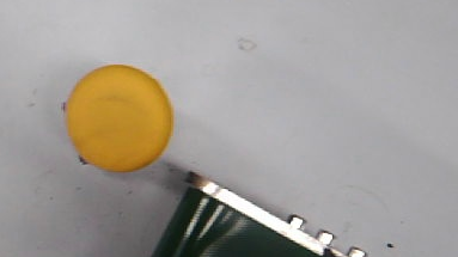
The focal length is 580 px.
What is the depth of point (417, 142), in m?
0.304
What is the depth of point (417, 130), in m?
0.303
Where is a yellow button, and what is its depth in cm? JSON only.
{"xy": [118, 106], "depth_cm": 20.9}
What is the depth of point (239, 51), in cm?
28.8
